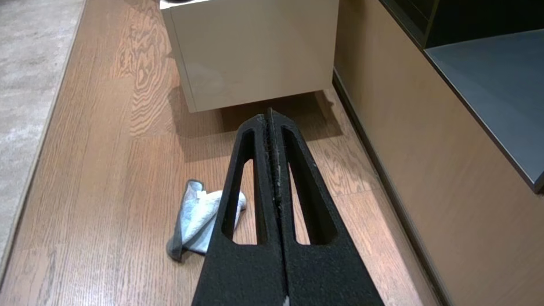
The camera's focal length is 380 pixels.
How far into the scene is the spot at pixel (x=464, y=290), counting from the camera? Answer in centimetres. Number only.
65.2
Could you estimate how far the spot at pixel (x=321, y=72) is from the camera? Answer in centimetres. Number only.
94.3
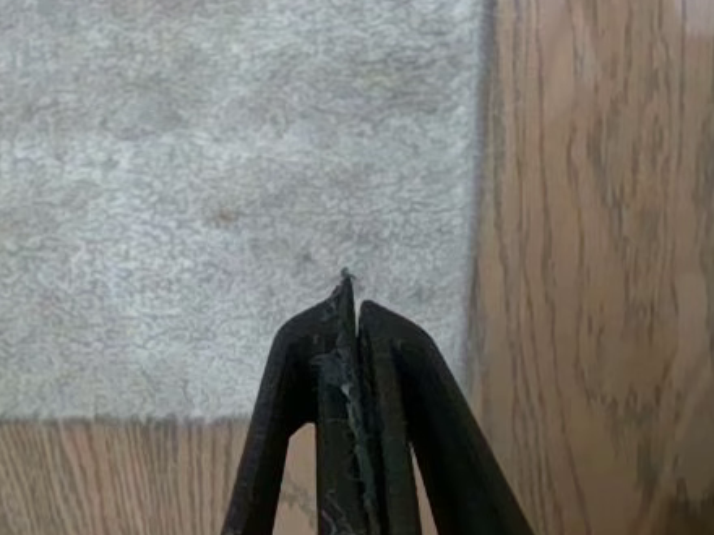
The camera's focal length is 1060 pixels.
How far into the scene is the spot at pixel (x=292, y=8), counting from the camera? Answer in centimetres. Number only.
42.6
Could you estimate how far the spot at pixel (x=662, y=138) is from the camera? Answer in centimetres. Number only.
46.9
